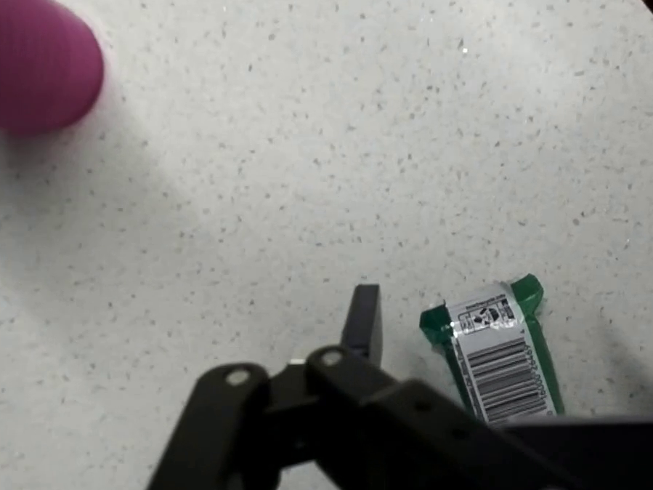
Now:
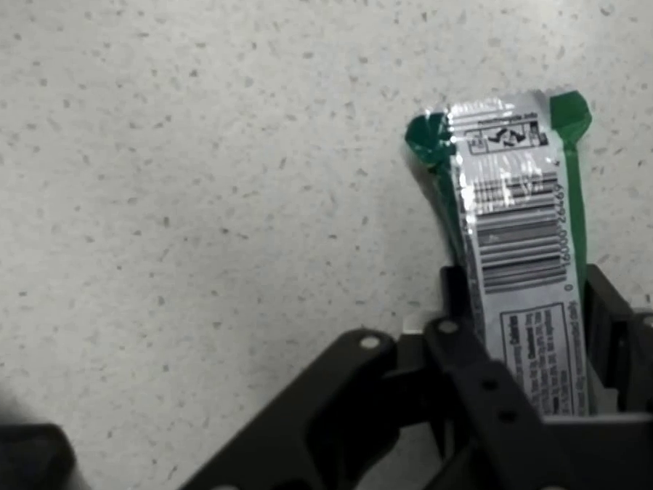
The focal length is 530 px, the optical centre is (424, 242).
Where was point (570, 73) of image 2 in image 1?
[507, 265]
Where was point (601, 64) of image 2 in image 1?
[527, 257]
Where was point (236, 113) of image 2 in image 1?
[283, 324]
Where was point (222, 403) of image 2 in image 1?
out of view
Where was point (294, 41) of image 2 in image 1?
[316, 272]
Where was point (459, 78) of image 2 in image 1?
[431, 280]
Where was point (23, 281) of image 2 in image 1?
[149, 459]
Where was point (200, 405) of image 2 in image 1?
out of view
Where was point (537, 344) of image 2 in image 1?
hidden
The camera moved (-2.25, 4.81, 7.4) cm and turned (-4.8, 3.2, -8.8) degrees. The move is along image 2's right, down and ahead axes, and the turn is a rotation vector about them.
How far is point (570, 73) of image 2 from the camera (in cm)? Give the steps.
Match in image 1: (507, 265)
Lens distortion: small
With the camera's turn undone = (507, 265) rotated by (4.8, -3.2, 8.8) degrees = (476, 231)
Parallax in y = 231 - 73 = 158 px
Pixels from centre = 231 - 242 = -11 px
Depth = (focal length * move down - pixels from centre * move ahead) / parallax = (530 * 4.81 - (-11) * 7.4) / 158 = (2549.3 - (-81.4)) / 158 = 2630.7 / 158 = 16.6 cm
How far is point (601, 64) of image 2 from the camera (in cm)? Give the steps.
Match in image 1: (527, 257)
Lens distortion: small
With the camera's turn undone = (527, 257) rotated by (4.8, -3.2, 8.8) degrees = (497, 226)
Parallax in y = 226 - 64 = 162 px
Pixels from centre = 226 - 242 = -16 px
Depth = (focal length * move down - pixels from centre * move ahead) / parallax = (530 * 4.81 - (-16) * 7.4) / 162 = (2549.3 - (-118.4)) / 162 = 2667.7 / 162 = 16.5 cm
